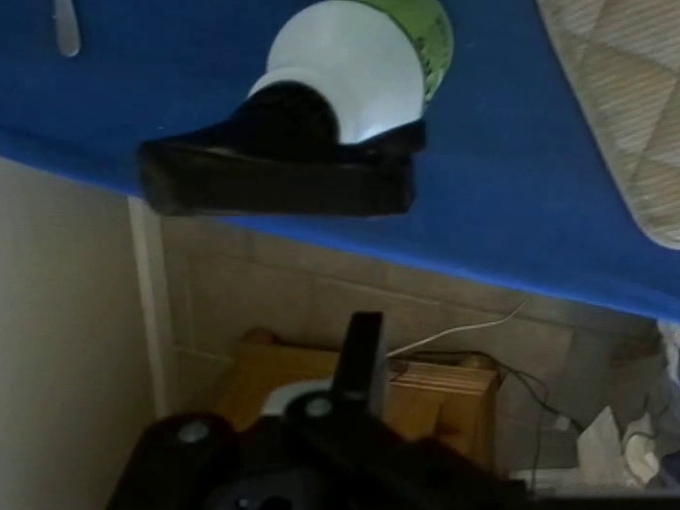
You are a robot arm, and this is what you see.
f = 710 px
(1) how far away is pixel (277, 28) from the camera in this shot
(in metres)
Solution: around 0.421 m
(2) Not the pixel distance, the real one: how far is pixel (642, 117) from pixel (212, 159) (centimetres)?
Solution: around 28.2 cm
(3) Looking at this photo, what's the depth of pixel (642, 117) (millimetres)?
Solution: around 381 mm
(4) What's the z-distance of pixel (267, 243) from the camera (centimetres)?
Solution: around 157.4 cm
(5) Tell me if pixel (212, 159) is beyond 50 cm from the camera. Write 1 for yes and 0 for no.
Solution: 0
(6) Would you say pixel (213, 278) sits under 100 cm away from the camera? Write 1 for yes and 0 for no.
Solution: 0
